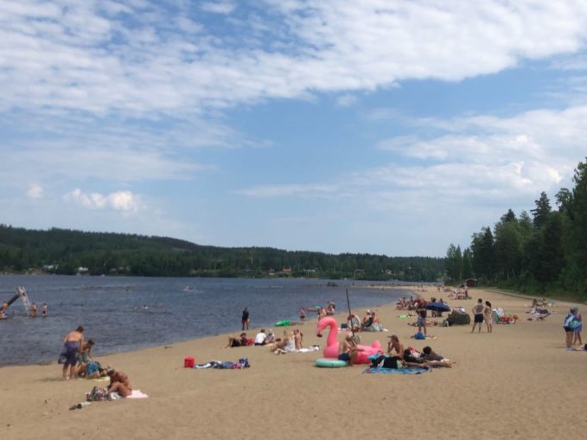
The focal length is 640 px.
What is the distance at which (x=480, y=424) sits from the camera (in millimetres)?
11147

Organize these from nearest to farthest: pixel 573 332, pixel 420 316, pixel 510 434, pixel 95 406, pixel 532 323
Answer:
pixel 510 434, pixel 95 406, pixel 573 332, pixel 420 316, pixel 532 323

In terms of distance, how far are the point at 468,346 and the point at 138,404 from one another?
1460 cm

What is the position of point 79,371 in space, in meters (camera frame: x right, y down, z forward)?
(-6.45, 4.55, 19.99)

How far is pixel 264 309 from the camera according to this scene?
71.6m

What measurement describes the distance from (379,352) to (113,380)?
790cm

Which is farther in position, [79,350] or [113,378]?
[79,350]

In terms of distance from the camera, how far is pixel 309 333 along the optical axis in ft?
121

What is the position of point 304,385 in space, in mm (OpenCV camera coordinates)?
(295, 4133, 16260)

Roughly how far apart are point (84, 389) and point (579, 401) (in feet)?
40.3

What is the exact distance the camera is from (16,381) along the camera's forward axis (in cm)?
2034

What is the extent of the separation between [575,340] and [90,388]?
688 inches

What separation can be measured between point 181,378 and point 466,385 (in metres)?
8.24

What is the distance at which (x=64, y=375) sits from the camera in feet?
64.9

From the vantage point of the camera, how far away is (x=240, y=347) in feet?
92.3

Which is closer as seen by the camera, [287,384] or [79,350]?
[287,384]

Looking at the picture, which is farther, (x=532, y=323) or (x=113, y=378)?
(x=532, y=323)

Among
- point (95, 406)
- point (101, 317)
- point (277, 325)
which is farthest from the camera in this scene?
point (101, 317)

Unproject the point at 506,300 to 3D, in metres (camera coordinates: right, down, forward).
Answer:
(23.91, 9.02, 71.59)

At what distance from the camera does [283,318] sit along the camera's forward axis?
57357 millimetres

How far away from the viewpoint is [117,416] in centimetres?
1338

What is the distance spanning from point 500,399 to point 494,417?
1838 mm

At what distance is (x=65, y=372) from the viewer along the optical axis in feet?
65.1
